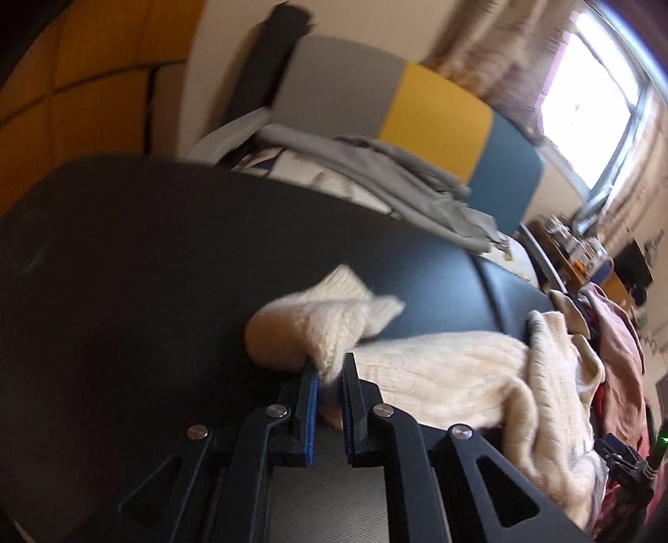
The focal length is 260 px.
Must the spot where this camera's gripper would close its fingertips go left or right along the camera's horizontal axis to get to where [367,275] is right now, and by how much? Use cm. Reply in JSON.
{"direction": "right", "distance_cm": 4.4}

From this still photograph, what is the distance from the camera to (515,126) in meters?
0.678

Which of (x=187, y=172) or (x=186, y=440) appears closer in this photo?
(x=186, y=440)

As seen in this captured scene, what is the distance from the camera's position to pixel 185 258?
22.7 cm

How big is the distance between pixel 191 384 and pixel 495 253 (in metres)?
0.873

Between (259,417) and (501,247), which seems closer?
(259,417)

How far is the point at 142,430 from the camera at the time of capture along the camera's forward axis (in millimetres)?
119

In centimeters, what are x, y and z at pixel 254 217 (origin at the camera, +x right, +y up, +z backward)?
(-9.1, 9.0, -29.6)

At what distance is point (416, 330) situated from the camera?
0.258m

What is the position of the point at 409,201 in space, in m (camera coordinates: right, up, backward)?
(0.222, 0.247, -0.651)

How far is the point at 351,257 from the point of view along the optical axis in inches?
11.84

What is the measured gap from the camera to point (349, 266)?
0.288 meters

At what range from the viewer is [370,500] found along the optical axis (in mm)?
135

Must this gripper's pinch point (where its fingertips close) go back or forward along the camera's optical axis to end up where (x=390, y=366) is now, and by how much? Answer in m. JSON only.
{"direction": "forward", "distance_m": 0.030}

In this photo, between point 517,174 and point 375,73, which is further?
point 517,174

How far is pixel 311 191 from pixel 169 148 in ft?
3.379

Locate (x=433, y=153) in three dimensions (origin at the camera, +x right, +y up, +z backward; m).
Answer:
(0.370, 0.483, -0.755)

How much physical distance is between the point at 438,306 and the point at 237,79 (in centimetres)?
100.5

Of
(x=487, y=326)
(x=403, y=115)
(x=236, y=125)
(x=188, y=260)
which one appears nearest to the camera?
(x=188, y=260)

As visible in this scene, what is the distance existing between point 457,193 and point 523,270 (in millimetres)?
379

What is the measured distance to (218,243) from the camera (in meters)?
0.253

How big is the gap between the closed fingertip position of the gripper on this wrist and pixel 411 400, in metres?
0.069

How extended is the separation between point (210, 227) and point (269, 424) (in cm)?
25.1

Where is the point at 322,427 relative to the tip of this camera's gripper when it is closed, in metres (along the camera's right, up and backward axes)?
(-0.004, -0.062, -0.033)

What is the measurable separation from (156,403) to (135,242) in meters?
0.181

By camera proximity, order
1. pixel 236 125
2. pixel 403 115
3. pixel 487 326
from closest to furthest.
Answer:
pixel 487 326 < pixel 236 125 < pixel 403 115

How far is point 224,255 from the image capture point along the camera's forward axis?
0.803 ft
